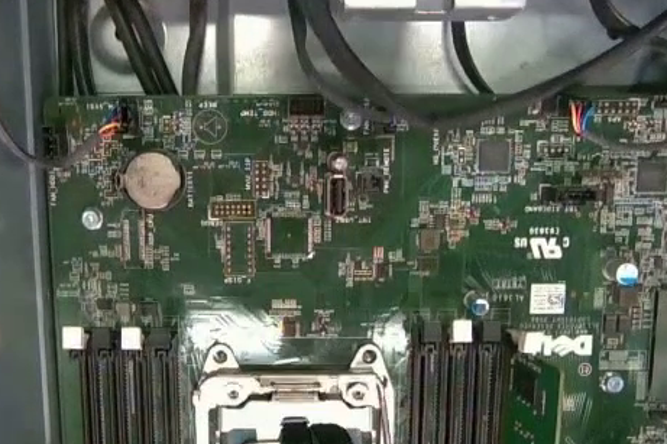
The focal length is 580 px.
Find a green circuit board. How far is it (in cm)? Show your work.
Pixel: (306, 236)
Edge pixels: (55, 312), (652, 321)
Apparent size = √((652 − 55)² + (321 − 312)²) = 597 px
Physical size ≈ 22.5 cm
Distance = focal length × physical size / apparent size = 580 × 22.5 / 597 = 21.9 cm
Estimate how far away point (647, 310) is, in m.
0.213
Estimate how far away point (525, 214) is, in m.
0.209
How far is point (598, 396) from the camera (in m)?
0.218
